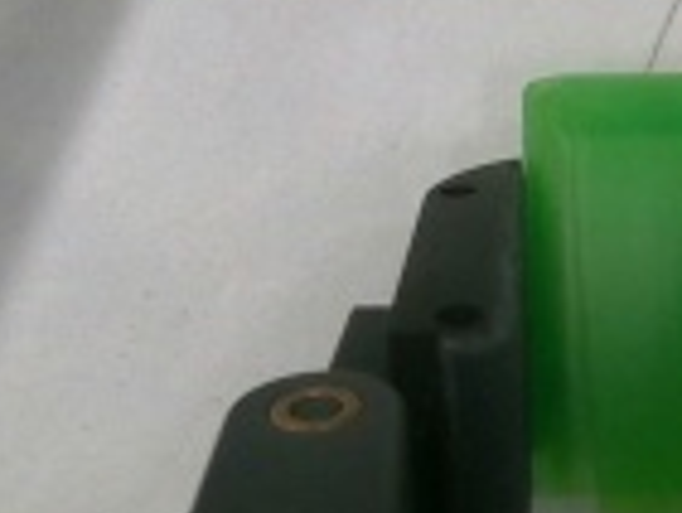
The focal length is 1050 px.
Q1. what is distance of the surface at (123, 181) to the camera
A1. approximately 4.6 inches

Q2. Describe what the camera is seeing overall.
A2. A dark gripper part with holes in it reaches up from the bottom of the view, over a pale, lightly speckled surface. A bright green object with a smooth, slightly translucent look is at the right, cut off by the edge of the photo. A grey shadow falls across the upper left.

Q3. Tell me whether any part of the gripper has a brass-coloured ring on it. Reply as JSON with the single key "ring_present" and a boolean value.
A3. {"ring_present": true}

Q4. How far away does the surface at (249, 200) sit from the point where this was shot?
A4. approximately 4.4 inches

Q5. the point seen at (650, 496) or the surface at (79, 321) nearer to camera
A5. the point seen at (650, 496)

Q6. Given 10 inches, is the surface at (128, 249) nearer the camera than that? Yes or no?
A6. yes

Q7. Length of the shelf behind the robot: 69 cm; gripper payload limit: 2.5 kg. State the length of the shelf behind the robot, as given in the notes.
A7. The shelf behind the robot is 69 cm long.

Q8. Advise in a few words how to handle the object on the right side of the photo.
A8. Grip it gently by its sides.

